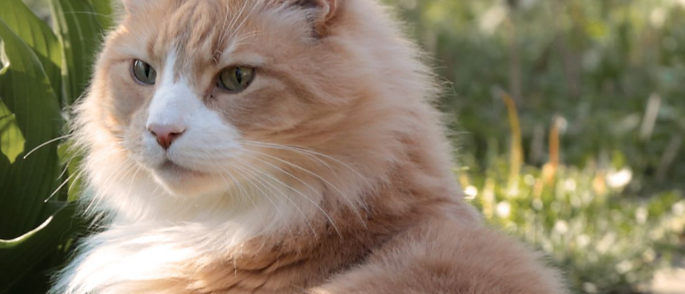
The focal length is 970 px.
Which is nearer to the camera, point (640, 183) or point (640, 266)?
point (640, 266)

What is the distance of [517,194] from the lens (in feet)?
11.0

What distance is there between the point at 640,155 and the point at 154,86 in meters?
2.77

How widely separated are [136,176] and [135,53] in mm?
255

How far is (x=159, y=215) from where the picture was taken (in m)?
2.02

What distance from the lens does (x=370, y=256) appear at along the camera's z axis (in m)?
1.83

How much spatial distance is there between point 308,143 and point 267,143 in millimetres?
91

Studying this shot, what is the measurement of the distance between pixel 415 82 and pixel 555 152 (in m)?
1.67

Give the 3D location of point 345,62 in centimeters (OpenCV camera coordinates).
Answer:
(0, -17, 192)

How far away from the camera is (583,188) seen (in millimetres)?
3529

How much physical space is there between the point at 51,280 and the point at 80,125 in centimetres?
36

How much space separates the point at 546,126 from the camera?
14.6 feet

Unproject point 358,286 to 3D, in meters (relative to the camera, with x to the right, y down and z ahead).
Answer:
(0.03, 0.24, 1.71)

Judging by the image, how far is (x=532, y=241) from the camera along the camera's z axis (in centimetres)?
299

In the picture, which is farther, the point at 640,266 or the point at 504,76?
the point at 504,76

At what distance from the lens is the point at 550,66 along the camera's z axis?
5.55m

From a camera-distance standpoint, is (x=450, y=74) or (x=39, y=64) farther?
(x=450, y=74)

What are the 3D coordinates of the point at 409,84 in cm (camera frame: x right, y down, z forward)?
(14, -13, 204)

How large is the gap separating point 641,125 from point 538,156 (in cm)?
60

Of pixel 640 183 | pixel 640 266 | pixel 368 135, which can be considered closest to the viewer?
pixel 368 135

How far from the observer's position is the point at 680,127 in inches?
169

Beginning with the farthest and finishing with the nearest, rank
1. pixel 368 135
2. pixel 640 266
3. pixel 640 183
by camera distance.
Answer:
pixel 640 183 > pixel 640 266 > pixel 368 135

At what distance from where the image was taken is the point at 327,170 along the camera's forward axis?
1.90m
